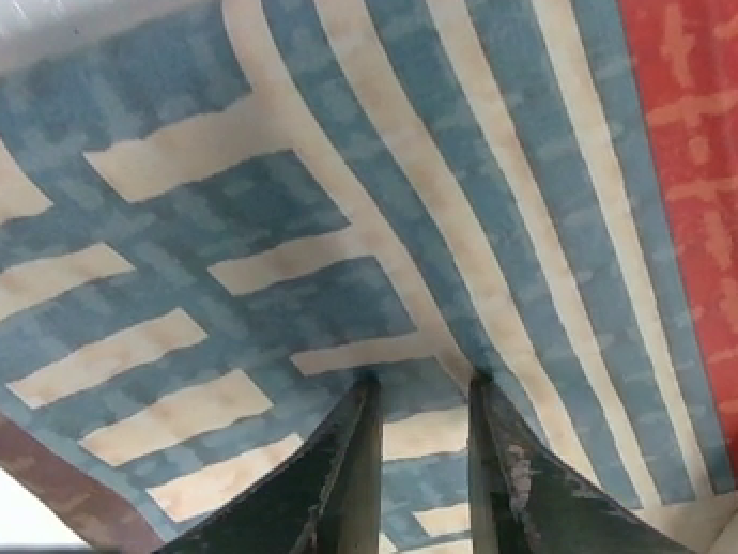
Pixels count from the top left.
- Which one is closer to the lens, the surface at <736, 437> or the surface at <736, 302>, in this image?
- the surface at <736, 302>
- Which one is closer to the lens, the surface at <537, 336> or the surface at <300, 101>, in this image?
- the surface at <300, 101>
- Which one is closer to the lens, the surface at <443, 356> or the surface at <563, 210>, in this image?
- the surface at <563, 210>
- How much distance separates the camera from the surface at <324, 37>? [millimeters] No need to be exact. Don't use digits.
- ninety-five millimetres
